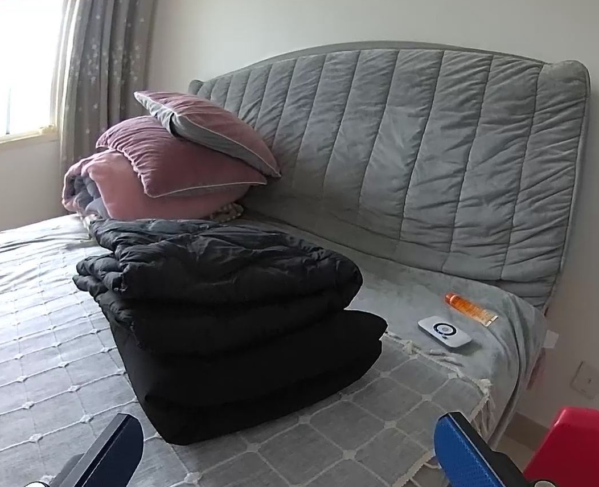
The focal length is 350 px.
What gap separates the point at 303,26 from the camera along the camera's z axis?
1.293 metres

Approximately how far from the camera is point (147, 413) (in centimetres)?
30.0

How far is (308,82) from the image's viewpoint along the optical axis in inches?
47.11

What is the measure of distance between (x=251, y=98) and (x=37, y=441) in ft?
4.645

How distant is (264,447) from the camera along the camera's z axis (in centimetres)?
33.6

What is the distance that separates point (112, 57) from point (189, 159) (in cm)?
201.9

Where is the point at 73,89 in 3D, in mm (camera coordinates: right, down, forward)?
(-1591, -1224, 2031)

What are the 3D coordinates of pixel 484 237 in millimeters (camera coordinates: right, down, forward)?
(438, -33, 764)

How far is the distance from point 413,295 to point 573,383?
1.900 ft

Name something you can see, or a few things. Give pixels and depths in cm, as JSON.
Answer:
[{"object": "grey quilted bedspread", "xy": [277, 484], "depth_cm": 28.8}, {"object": "orange tube", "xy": [470, 308], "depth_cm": 69.5}]

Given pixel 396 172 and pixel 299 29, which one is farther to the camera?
pixel 299 29

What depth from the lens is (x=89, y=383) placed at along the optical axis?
40.2cm

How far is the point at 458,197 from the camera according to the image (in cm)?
81.4

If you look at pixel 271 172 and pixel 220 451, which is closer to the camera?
pixel 220 451

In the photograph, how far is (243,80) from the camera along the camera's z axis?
1474 mm

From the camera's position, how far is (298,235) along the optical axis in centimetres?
113.5

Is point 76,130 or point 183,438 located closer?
point 183,438

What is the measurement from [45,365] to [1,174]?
2497 millimetres
